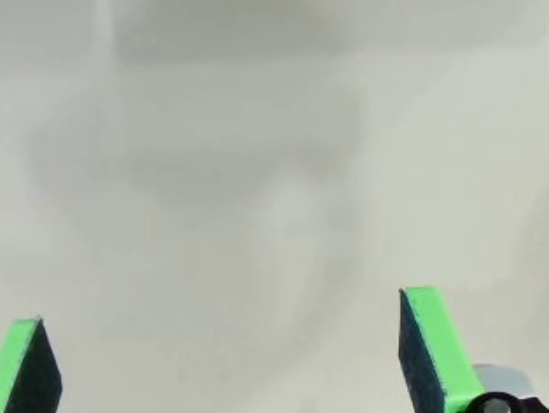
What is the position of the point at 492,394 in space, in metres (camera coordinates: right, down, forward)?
(0.037, 0.032, 0.101)

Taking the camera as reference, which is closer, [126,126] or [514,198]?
[126,126]

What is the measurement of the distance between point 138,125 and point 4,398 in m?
0.20

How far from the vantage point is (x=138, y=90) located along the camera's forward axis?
0.955ft

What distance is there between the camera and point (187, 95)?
0.967 ft

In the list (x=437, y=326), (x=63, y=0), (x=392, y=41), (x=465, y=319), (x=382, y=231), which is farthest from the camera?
(x=465, y=319)

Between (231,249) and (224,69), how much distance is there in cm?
9.3

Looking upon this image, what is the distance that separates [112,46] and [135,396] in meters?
0.20

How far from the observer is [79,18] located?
0.28m

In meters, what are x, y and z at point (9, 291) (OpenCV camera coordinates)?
(-0.141, 0.048, 0.321)

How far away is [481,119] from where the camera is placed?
31.6 centimetres

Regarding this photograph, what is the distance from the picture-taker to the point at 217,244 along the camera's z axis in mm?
324

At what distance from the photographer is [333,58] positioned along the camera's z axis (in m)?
0.30

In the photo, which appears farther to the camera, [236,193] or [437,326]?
[236,193]

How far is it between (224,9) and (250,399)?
0.22m

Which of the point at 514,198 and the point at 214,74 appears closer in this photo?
the point at 214,74

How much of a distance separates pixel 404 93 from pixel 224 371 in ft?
0.59

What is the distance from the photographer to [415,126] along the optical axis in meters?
0.31

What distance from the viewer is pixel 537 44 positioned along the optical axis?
12.01 inches

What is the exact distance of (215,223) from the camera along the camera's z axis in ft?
1.05

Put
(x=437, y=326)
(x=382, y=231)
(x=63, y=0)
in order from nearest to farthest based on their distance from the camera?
(x=437, y=326), (x=63, y=0), (x=382, y=231)

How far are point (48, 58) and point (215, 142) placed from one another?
0.09 m

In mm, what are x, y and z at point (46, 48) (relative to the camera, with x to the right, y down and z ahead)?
(-107, -73, 279)
